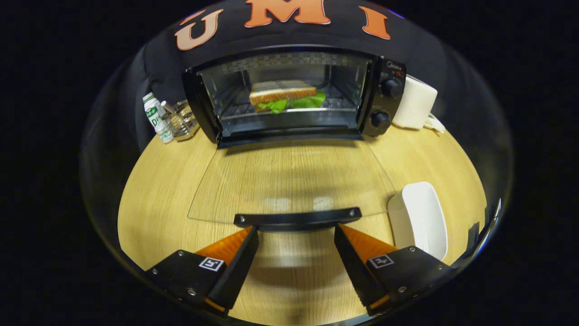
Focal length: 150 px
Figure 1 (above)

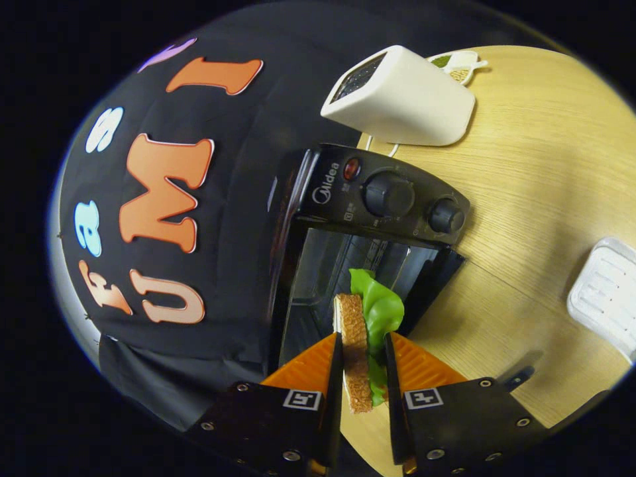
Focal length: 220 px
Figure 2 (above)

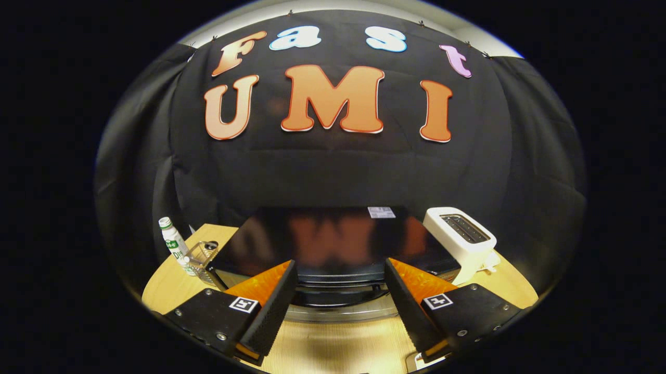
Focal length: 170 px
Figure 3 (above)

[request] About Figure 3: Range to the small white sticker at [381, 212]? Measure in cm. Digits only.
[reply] 32.0
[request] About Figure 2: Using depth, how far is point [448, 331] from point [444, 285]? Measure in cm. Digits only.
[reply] 7.1
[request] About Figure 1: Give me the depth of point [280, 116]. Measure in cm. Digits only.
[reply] 23.4
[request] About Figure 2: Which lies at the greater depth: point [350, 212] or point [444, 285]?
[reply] point [444, 285]
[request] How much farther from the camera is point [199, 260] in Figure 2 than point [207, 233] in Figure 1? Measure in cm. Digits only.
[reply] 47.6
